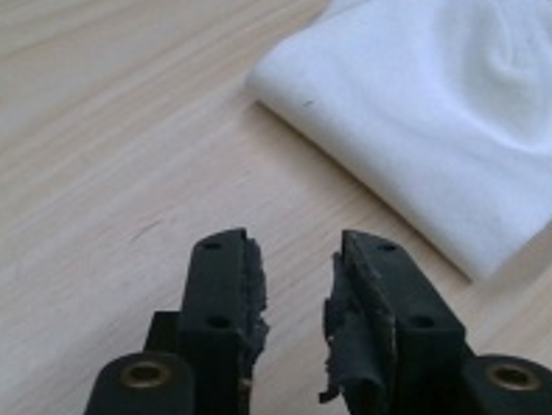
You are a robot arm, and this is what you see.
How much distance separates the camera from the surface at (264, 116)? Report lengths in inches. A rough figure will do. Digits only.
7
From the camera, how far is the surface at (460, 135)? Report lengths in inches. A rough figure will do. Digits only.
7
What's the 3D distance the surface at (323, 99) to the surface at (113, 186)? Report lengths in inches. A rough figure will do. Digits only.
2
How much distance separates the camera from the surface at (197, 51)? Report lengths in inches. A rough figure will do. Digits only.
7
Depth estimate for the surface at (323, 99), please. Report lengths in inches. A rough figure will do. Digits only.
6
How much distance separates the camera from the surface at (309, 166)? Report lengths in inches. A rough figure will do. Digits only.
7
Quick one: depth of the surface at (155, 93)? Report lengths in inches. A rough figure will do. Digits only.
7
